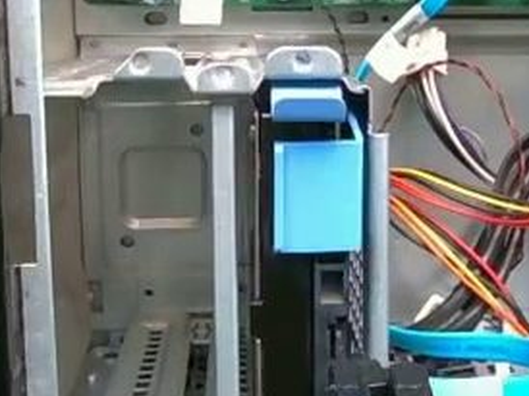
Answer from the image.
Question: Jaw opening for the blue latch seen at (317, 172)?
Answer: ~0.021 metres

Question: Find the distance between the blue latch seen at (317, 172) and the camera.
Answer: ~0.177 metres

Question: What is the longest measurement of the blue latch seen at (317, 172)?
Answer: ~0.040 metres

